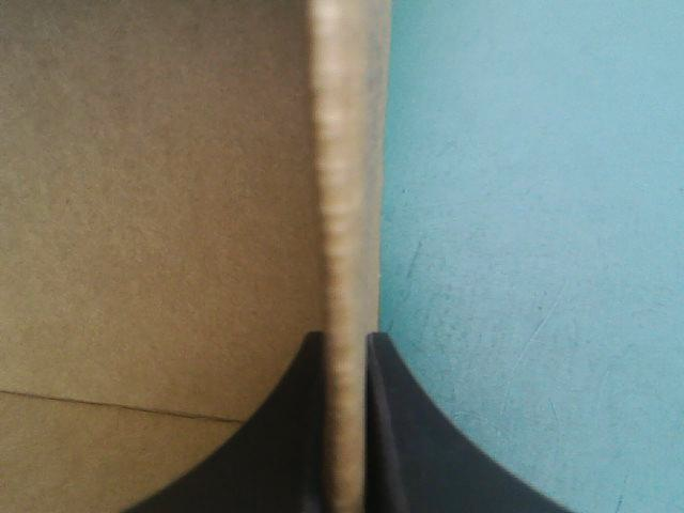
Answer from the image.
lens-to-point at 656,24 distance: 37.9 centimetres
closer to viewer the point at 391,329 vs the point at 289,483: The point at 289,483
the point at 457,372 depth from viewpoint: 31.5 centimetres
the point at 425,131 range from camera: 37.6 centimetres
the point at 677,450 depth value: 28.3 centimetres
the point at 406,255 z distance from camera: 34.5 centimetres
